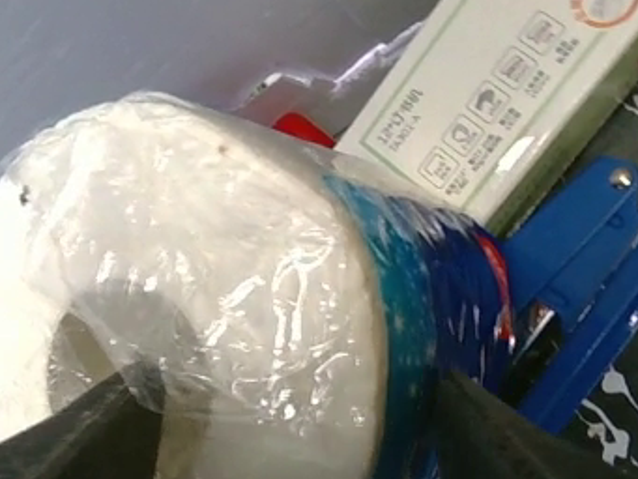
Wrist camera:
Depth reading at the blue stapler at [599, 272]? Tell me briefly.
=> About 0.205m from the camera.
Is the blue-wrapped roll at [188, 403] located more distant from the camera compared to the white box at [524, 57]?
=> No.
Give the depth of the spot at pixel [451, 246] relative to the camera. Answer in a sentence.
=> It's about 0.169m away.
Need depth of the spot at pixel [285, 410] from the camera. Tell me briefly.
=> 0.119m.
In terms of depth, which comes first from the camera: the spot at pixel [246, 238] or the spot at pixel [489, 307]? Answer in a sentence.
=> The spot at pixel [246, 238] is the nearer one.
Which is nearer to the camera, would you say: the spot at pixel [324, 38] or the spot at pixel [101, 390]? Answer in a sentence.
=> The spot at pixel [101, 390] sits closer.
Depth to the spot at pixel [217, 81], please. Tell me briefly.
=> 0.244m or so.
